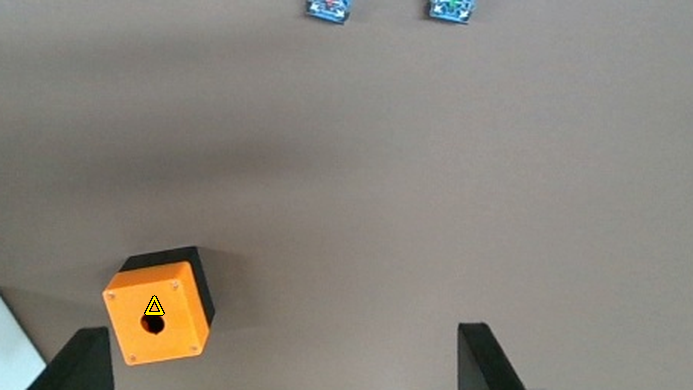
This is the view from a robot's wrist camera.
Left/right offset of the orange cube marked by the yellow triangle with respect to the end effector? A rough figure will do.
133 millimetres left

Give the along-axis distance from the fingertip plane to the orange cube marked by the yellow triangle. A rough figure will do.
337 millimetres

